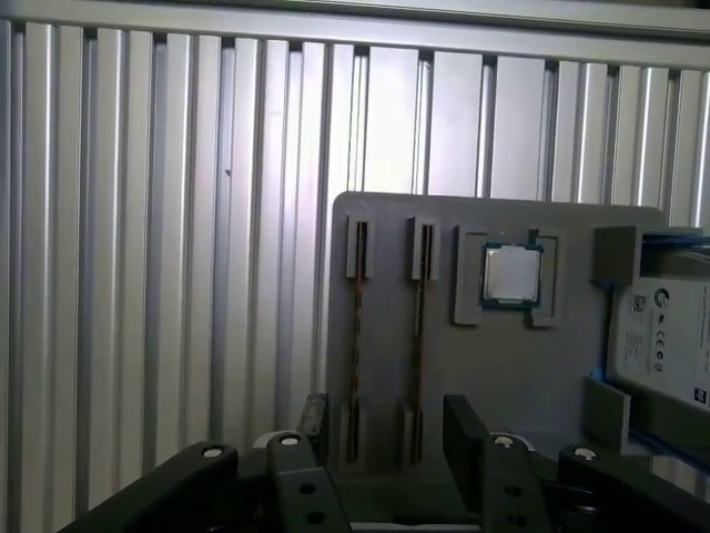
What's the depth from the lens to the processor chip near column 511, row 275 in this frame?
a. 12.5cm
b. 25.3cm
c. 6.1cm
b

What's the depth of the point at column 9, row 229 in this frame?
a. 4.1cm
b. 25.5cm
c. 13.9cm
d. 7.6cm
b

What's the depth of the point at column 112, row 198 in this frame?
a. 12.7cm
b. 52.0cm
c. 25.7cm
c

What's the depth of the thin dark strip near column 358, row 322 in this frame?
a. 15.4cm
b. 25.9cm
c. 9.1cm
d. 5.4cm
b

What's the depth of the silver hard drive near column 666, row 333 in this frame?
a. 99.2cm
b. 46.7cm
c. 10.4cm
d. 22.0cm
d

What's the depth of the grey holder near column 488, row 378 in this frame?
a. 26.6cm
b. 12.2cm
a

